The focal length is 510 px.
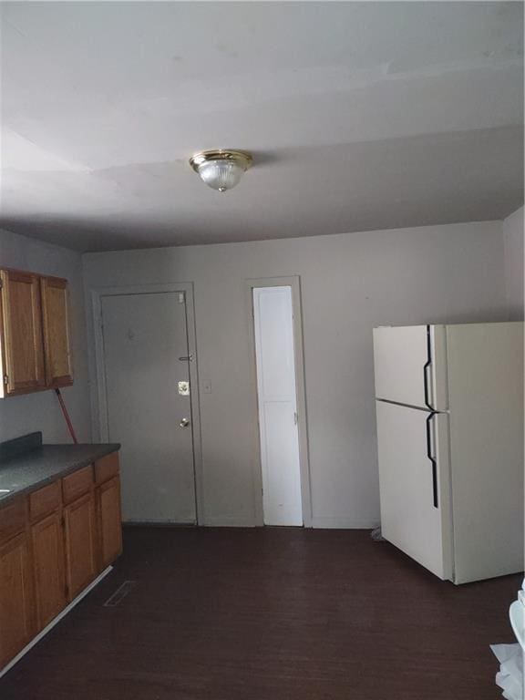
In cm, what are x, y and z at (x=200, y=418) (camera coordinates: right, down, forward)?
(-51, 57, 422)

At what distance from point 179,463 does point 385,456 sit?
1690mm

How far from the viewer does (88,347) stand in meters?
4.34

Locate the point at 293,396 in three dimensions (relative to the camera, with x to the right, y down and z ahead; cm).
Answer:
(25, 38, 418)

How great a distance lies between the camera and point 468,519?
10.0ft

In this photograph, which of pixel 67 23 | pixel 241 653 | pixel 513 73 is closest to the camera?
pixel 67 23

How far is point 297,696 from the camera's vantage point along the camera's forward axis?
7.26ft

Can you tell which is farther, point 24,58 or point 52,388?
point 52,388

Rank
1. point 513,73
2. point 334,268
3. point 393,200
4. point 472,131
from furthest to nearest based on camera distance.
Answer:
point 334,268
point 393,200
point 472,131
point 513,73

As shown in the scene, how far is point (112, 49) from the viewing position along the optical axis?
50.9 inches

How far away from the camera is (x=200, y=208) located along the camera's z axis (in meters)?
2.96

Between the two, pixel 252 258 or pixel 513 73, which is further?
pixel 252 258

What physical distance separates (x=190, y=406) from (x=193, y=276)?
1073mm

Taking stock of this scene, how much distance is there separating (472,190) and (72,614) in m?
3.34

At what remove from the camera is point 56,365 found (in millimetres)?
3291

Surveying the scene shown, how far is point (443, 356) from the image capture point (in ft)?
9.86

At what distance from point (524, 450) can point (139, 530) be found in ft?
9.73

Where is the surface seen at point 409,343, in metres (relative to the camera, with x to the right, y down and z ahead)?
(0.93, -0.04, 3.22)

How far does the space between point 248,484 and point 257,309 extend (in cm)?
143

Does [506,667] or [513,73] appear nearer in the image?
[513,73]

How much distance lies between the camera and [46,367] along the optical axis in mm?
3193

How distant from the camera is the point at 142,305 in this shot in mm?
4277

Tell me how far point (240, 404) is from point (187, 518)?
1.06m
